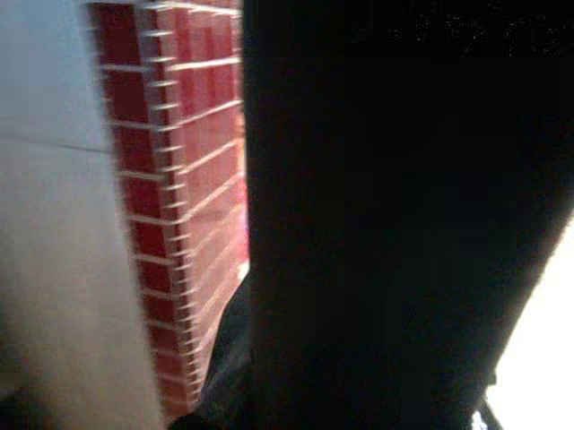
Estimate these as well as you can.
Range to point (426, 184)?
Answer: ~6.1 centimetres
Range to point (421, 218)?
Answer: ~6.3 centimetres
Range to point (447, 220)?
Answer: ~6.2 centimetres
Range to point (74, 241)?
Answer: ~38.8 centimetres
